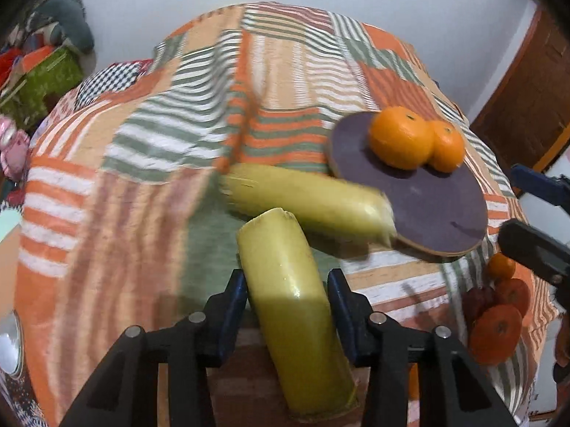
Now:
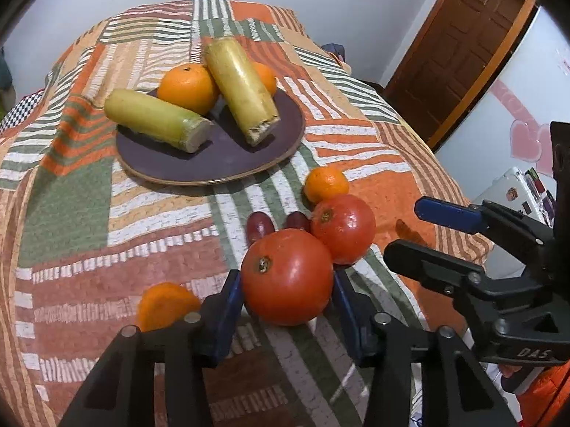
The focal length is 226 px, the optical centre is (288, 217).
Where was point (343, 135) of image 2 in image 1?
[494, 211]
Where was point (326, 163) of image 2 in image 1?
[494, 242]
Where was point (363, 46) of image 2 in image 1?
[453, 85]
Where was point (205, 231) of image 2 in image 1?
[442, 298]
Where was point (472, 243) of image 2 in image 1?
[545, 312]
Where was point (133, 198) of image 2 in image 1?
[373, 252]
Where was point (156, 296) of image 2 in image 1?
hidden
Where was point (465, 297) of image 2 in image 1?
on the gripper
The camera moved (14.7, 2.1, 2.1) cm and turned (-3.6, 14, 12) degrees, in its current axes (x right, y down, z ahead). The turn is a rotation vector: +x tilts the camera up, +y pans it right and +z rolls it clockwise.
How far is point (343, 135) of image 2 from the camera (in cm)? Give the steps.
In image 1: (494, 211)
Lens distortion: too large to triangulate
Depth ≈ 24.4 cm
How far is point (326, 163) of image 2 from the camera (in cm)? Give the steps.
In image 1: (494, 242)
Lens distortion: too large to triangulate
Depth ≈ 20.1 cm
